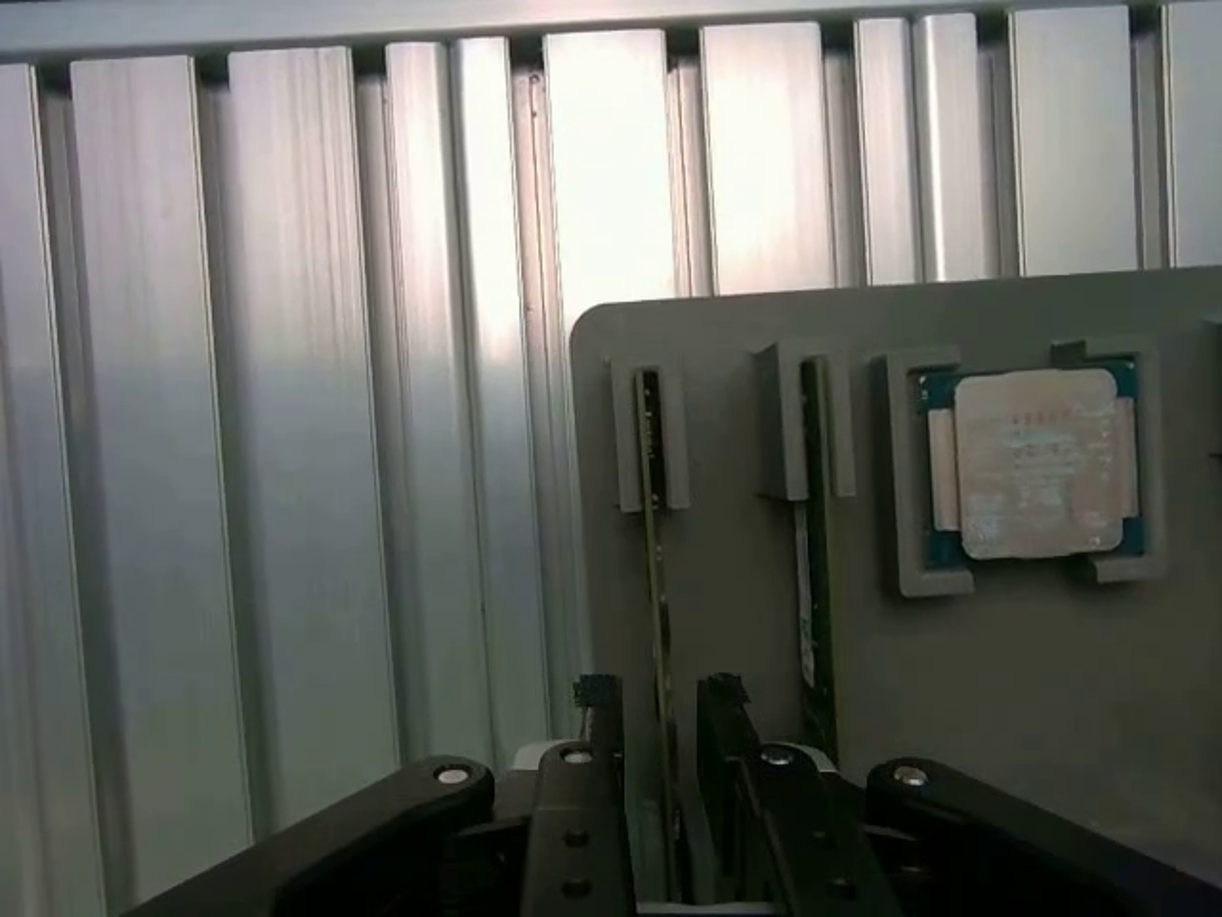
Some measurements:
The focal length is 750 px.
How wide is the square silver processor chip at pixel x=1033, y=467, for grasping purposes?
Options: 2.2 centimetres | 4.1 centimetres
4.1 centimetres
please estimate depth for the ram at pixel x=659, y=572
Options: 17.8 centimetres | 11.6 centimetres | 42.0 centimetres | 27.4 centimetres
17.8 centimetres
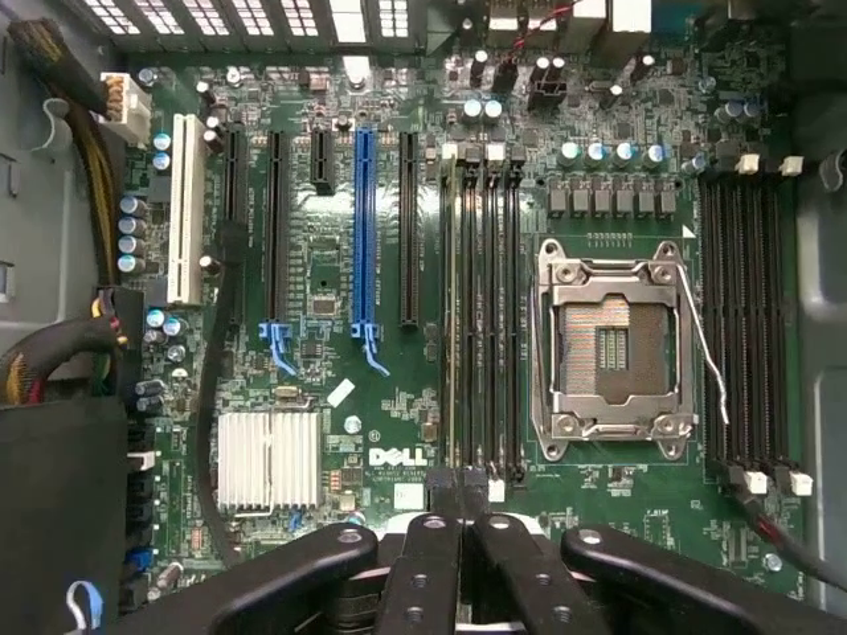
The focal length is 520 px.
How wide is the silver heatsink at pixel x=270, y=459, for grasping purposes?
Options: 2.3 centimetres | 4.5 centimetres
4.5 centimetres
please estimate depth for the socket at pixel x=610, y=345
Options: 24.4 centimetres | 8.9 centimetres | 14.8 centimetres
24.4 centimetres
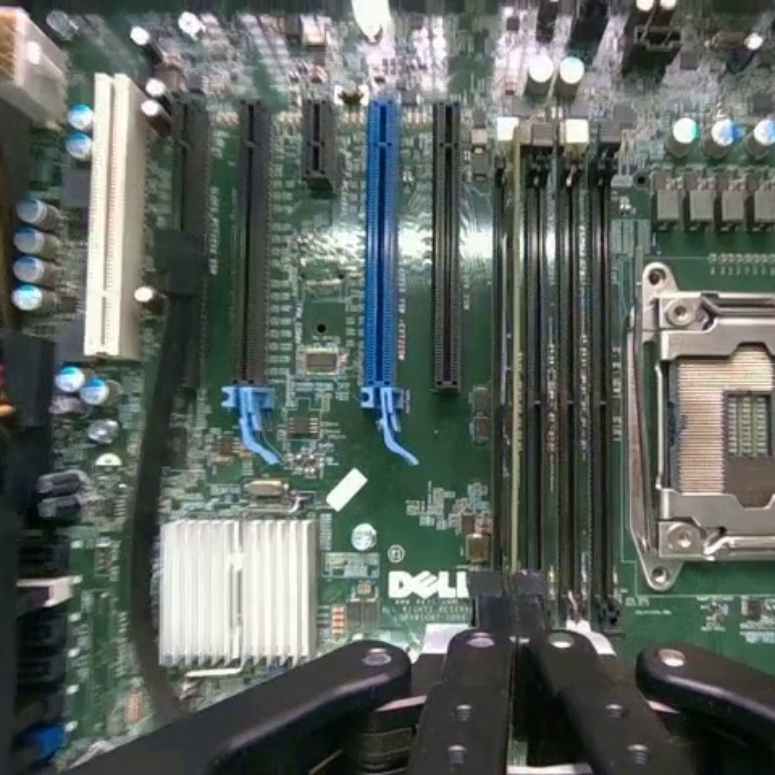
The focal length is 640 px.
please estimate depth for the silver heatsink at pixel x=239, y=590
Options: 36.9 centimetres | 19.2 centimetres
19.2 centimetres
